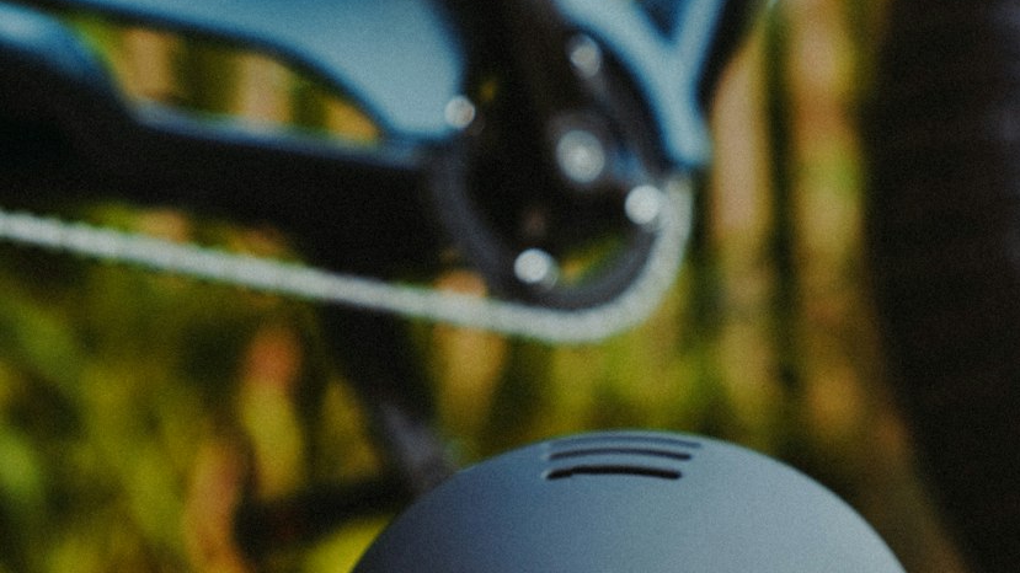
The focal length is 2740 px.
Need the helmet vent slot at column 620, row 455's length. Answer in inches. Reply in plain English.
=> It measures roughly 2.0 in.
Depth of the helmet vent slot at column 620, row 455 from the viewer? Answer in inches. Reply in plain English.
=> I'd estimate 36.0 in.
